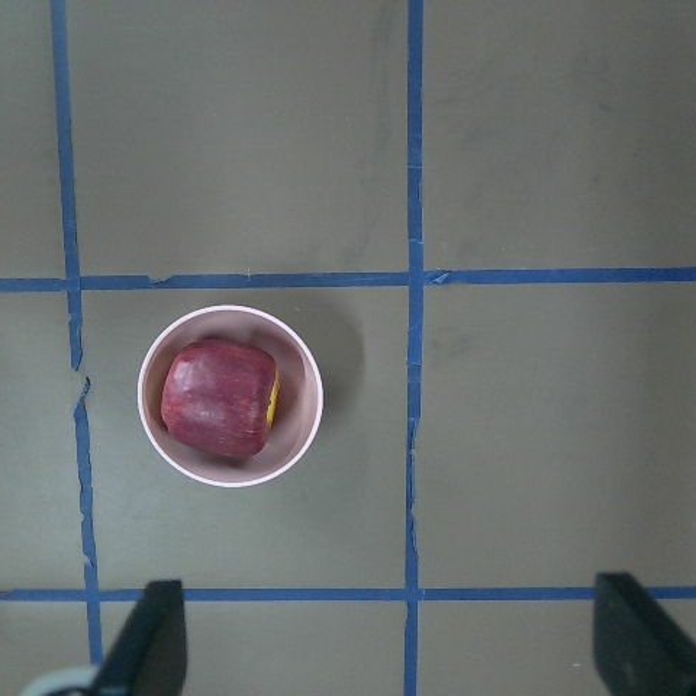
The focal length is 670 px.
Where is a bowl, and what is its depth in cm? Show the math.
Position in the image: (234, 322)
Endpoints: (138, 395), (322, 395)
Size in the image = 322 - 138 = 184 px
True size ≈ 12.0 cm
Depth = focal length * true size / size in the image = 670 * 12.0 / 184 = 43.7 cm
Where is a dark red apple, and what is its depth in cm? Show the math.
Position in the image: (221, 384)
Endpoints: (206, 451), (233, 343)
Size in the image = sqrt((233 - 206)^2 + (451 - 343)^2) = 111 px
True size ≈ 7.3 cm
Depth = focal length * true size / size in the image = 670 * 7.3 / 111 = 44.1 cm
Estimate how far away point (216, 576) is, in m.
0.510
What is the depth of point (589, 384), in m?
0.482
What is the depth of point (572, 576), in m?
0.503
